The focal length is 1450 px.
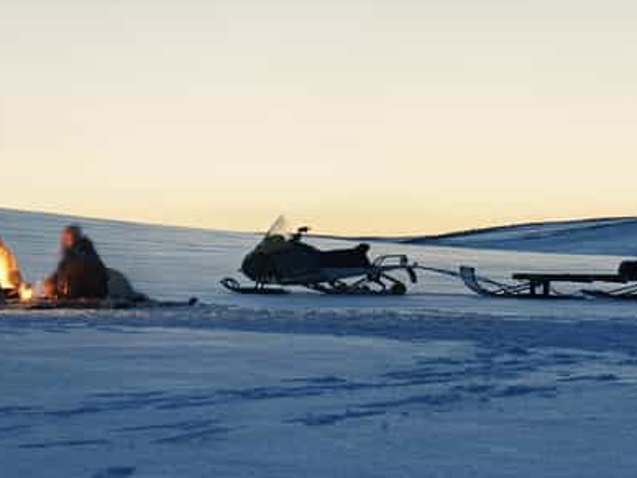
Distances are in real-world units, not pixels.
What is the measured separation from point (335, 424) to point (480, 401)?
189 cm

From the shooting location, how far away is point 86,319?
56.9 feet

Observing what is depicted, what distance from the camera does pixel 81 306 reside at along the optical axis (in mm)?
20142

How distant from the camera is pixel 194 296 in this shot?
2365cm

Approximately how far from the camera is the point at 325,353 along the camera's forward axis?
13.9 meters

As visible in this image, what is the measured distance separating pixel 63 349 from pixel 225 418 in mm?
4514

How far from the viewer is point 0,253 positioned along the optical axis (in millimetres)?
21206

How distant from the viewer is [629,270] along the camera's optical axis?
2787cm

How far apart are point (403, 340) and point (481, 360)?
2.06m

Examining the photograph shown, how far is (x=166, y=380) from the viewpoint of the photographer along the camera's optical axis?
1106 cm

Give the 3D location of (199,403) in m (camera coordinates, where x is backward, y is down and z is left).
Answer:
(-9.83, 1.10, 0.81)

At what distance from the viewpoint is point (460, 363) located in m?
13.6

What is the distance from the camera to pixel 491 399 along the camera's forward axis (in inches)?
427

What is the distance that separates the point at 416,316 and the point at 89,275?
15.7 feet

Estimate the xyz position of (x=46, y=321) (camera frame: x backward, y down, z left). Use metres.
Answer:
(-16.91, 0.98, 3.19)

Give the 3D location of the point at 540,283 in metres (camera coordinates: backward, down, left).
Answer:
(-29.26, 0.82, -4.10)

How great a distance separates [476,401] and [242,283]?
19.2m
